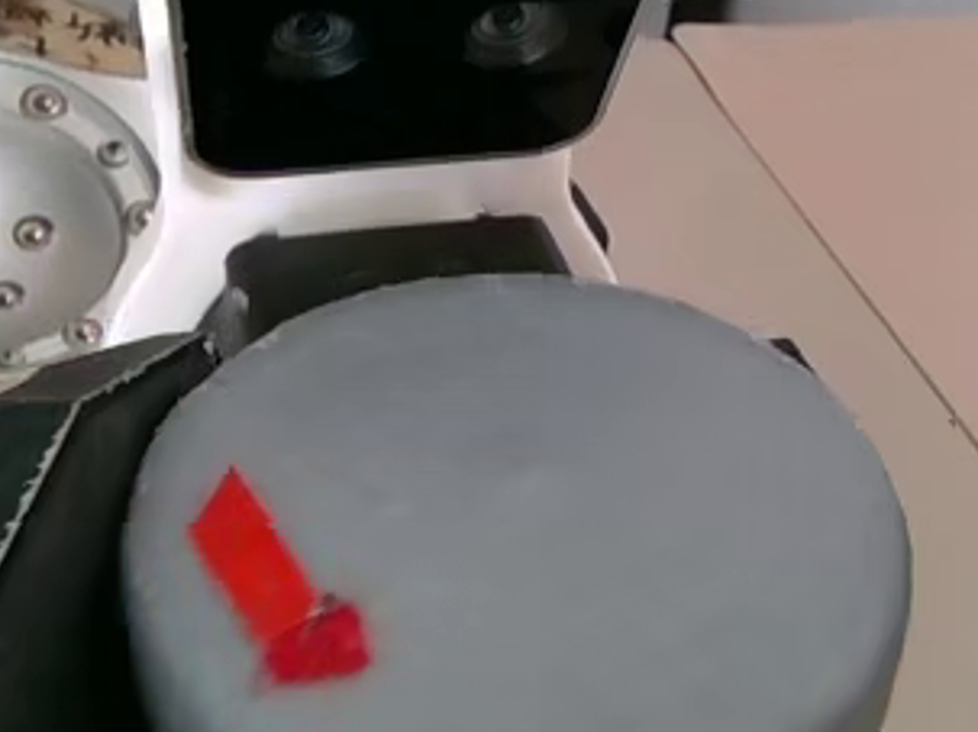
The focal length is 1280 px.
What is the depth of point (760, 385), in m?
0.090
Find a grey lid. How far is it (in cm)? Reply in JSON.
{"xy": [611, 530], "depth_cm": 7.6}
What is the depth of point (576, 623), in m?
0.070
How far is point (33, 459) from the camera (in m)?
0.069
